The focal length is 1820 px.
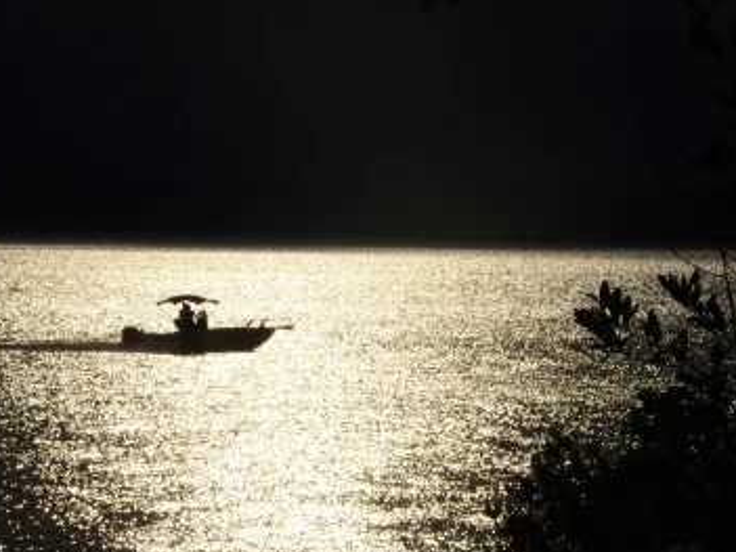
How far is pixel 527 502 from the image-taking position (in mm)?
14456

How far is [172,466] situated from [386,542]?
21.3 meters

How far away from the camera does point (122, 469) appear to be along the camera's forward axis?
65.9 m

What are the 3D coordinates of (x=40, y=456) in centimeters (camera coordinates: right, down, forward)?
(-1248, 691, 6882)

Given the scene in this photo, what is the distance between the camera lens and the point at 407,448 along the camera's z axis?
7785cm

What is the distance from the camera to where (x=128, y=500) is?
2200 inches

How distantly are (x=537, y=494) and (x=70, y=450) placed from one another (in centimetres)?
5919

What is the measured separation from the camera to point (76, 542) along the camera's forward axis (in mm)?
45739

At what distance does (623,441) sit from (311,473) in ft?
48.2

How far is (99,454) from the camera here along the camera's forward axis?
70.7 m

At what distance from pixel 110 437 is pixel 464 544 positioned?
113 ft

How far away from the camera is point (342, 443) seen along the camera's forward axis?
7984cm

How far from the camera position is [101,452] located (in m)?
71.6

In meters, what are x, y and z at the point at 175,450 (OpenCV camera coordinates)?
(-7.85, 7.11, 73.92)

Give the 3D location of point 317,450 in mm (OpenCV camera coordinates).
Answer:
(-2105, 7312, 76542)

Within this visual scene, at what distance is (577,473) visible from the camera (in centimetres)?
1370
